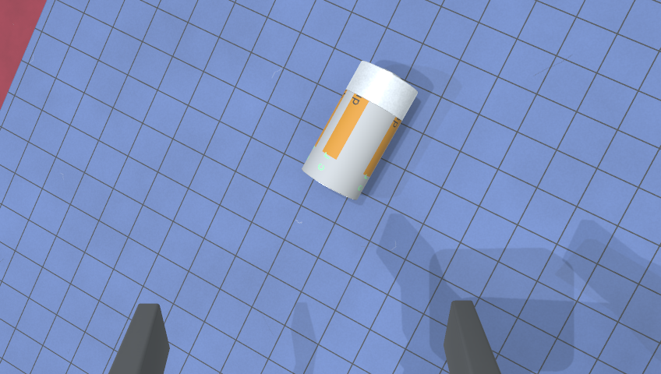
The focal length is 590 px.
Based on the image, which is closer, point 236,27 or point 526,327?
point 526,327

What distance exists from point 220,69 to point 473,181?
0.398ft

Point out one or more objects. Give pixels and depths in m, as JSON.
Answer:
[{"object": "battery", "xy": [359, 129], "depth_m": 0.225}]

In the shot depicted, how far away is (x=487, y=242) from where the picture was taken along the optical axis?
24.1cm

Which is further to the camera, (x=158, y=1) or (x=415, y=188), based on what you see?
(x=158, y=1)

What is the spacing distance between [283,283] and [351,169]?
2.54 inches

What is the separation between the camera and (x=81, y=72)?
278mm

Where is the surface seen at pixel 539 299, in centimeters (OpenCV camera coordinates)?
(8.4, 4.5, 23.7)

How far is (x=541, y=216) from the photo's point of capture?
236 millimetres

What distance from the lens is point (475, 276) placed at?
24.2cm

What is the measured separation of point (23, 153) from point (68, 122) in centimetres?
2.9

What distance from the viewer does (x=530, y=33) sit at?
0.237 m

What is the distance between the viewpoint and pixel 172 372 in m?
0.269

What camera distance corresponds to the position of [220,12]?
0.264 metres

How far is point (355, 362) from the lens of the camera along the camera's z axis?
0.826 feet

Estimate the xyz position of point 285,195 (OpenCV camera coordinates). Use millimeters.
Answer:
(-20, 4, 258)

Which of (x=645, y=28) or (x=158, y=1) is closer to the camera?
(x=645, y=28)

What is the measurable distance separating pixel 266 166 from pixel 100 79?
0.300ft
